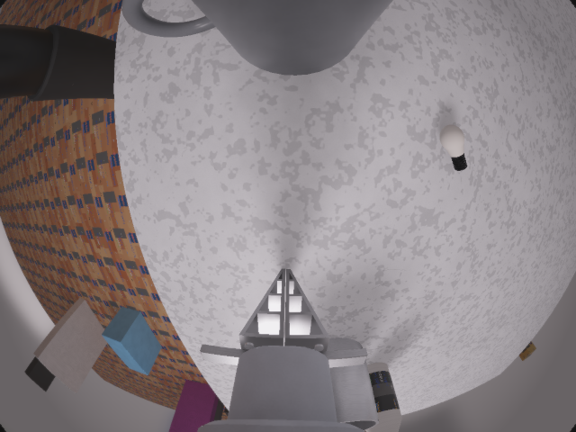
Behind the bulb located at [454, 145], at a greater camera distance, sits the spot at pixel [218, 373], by 14.8 cm.
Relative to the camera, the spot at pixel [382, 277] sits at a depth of 18.2 cm.
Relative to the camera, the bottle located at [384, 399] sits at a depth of 18.9 cm.
